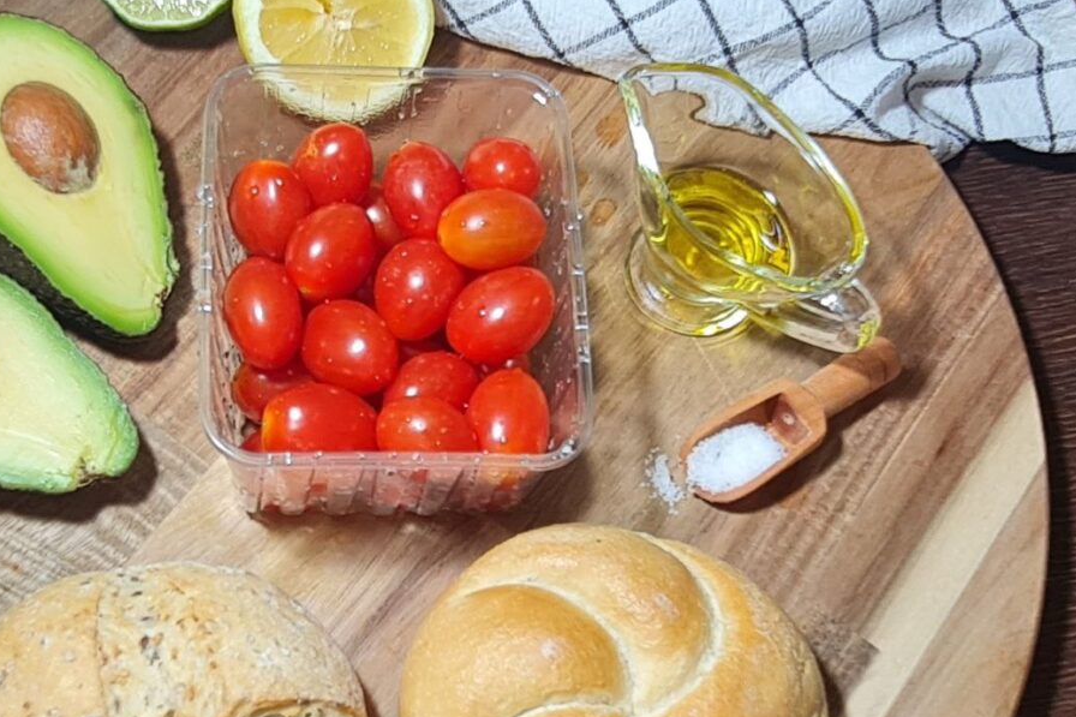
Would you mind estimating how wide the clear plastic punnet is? approximately 11 centimeters
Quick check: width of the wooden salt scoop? approximately 2 centimeters
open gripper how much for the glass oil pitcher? approximately 7 centimeters
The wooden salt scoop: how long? approximately 7 centimeters
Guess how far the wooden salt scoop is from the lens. approximately 60 centimeters
